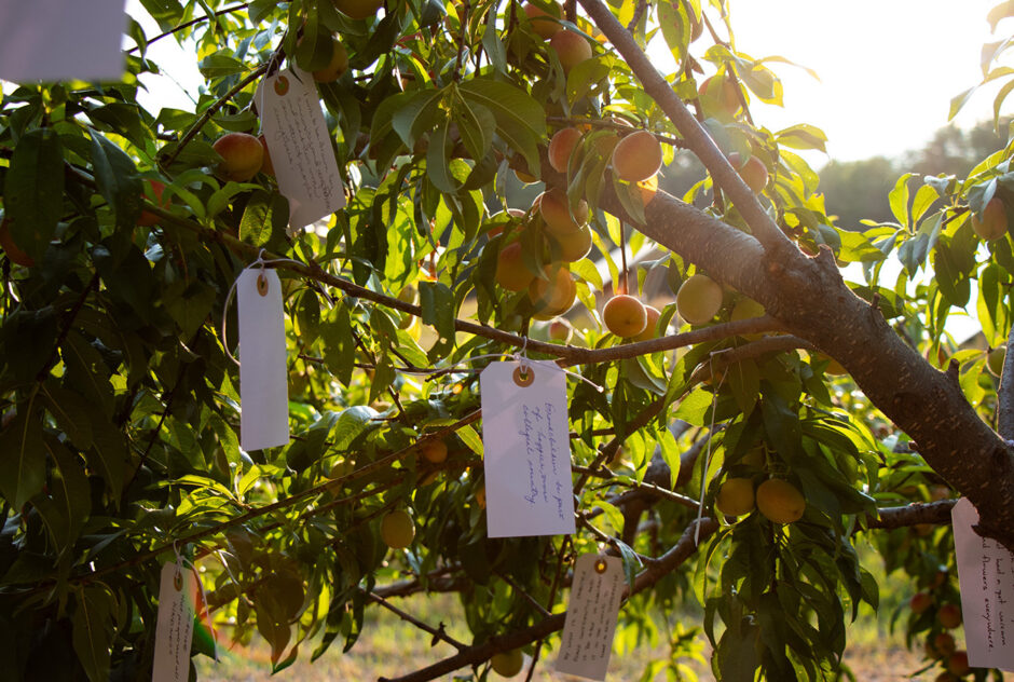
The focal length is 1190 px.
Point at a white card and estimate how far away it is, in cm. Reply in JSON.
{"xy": [262, 360], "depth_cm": 81.4}
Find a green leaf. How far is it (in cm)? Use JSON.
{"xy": [117, 180], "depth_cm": 75.2}
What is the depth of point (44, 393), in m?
0.83
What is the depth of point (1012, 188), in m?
0.93
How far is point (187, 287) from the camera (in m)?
0.83
